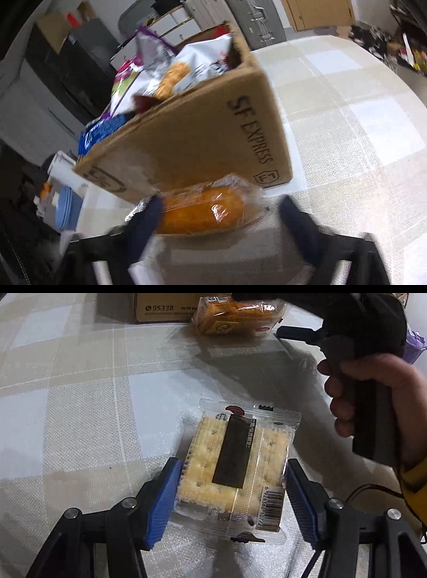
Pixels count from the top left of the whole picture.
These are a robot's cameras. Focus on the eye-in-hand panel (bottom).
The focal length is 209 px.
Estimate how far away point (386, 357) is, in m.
0.12
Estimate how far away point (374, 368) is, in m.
0.12
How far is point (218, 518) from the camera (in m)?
0.10
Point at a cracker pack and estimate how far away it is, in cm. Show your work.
Location: (235, 462)
Endpoints: (184, 464), (283, 476)
Size in the image = √((283 - 184)² + (476 - 464)²) = 100 px
True size ≈ 5.8 cm
Depth = focal length · true size / size in the image = 209 · 5.8 / 100 = 12.1 cm
